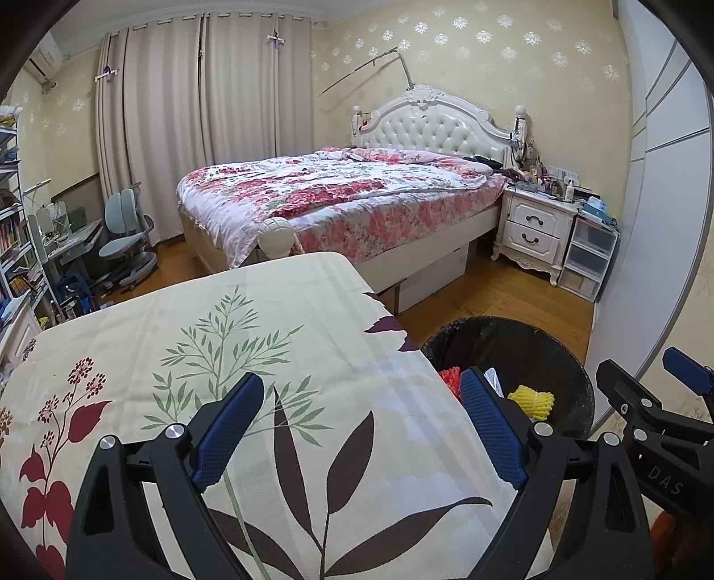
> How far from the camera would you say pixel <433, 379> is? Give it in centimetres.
Estimated at 24.6 centimetres.
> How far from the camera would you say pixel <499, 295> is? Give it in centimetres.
Estimated at 145.4 centimetres.
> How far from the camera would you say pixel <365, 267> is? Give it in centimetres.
Estimated at 94.6 centimetres.
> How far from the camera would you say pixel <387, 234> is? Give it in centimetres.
Estimated at 94.9 centimetres.
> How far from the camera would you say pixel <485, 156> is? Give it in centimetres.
Estimated at 179.9 centimetres.
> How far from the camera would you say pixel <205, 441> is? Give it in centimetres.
Estimated at 6.7 centimetres.
